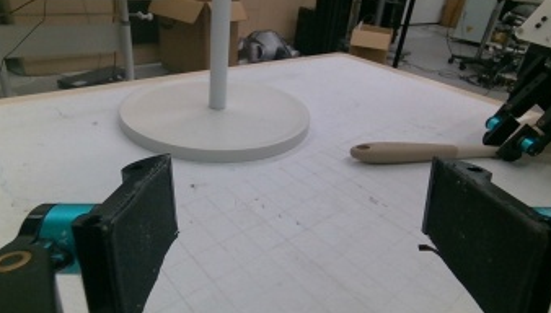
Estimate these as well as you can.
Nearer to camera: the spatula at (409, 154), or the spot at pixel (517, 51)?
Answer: The spatula at (409, 154).
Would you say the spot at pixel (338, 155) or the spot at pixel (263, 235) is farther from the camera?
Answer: I think the spot at pixel (338, 155).
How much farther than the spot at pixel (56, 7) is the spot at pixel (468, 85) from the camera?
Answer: Close to 107.8 centimetres.
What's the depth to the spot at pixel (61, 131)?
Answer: The spot at pixel (61, 131) sits about 33.8 centimetres away.
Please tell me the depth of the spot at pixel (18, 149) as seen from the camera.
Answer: Somewhere near 30.1 centimetres.
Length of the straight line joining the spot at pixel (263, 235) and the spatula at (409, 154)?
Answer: Roughly 18.5 centimetres.
